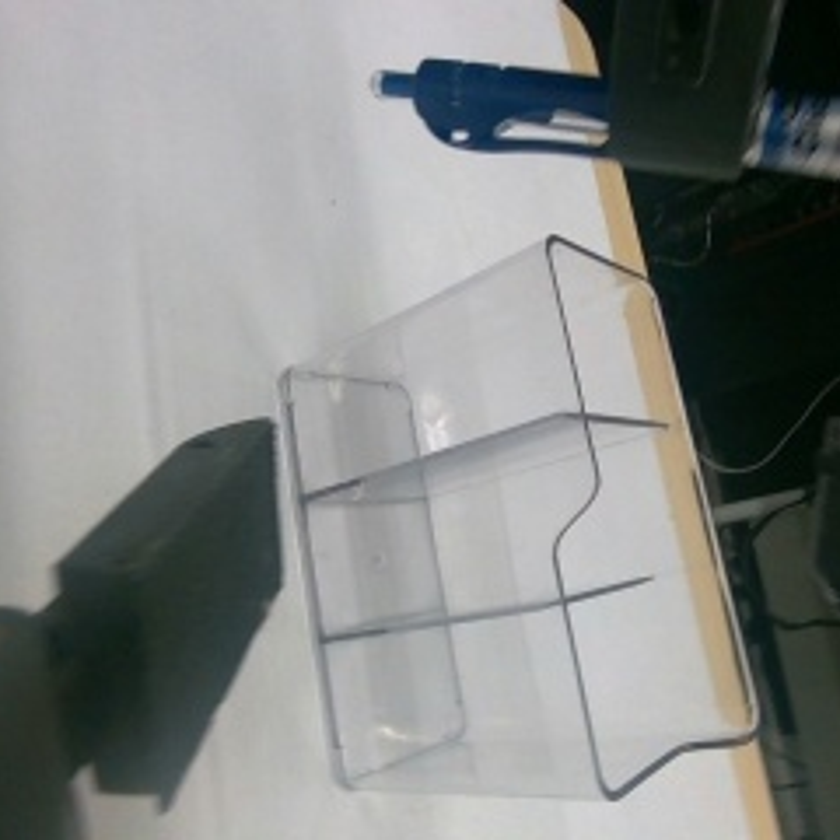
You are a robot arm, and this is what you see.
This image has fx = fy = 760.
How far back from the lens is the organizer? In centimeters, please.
17.3
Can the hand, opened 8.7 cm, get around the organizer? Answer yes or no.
no
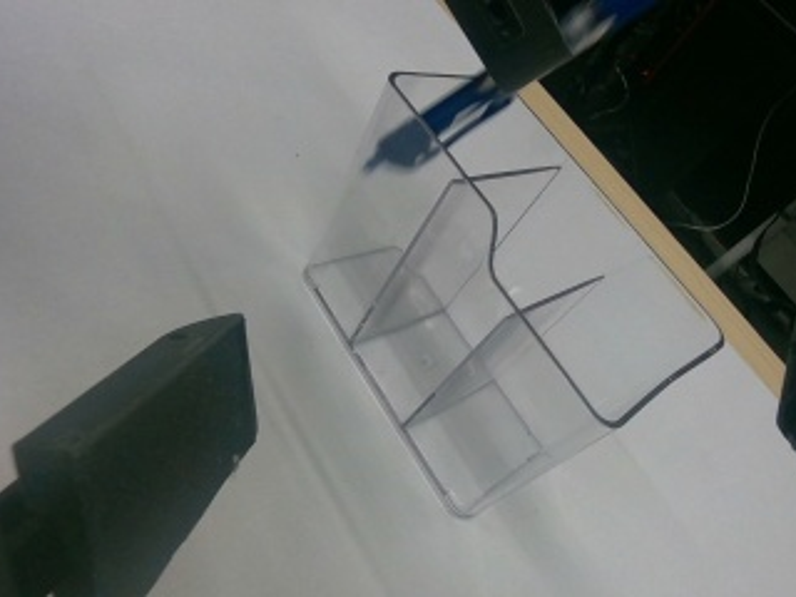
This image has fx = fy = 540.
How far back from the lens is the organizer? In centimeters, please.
15.5
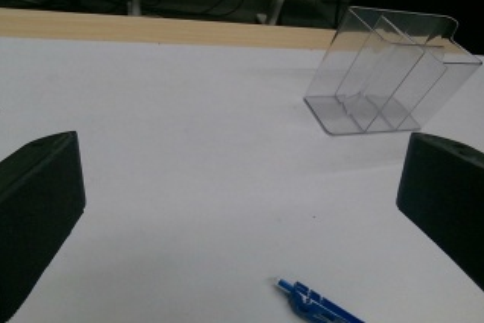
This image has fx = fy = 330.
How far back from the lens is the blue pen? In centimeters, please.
19.2
